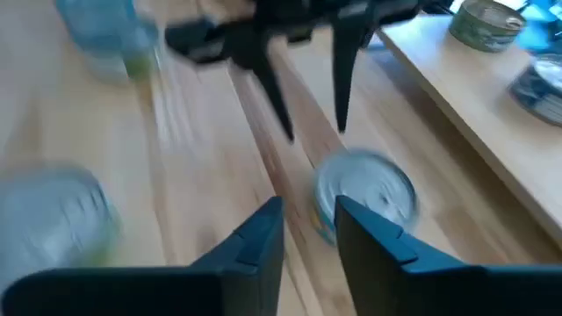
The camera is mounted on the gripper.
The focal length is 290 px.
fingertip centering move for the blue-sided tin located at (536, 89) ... right by 25 cm; up by 2 cm
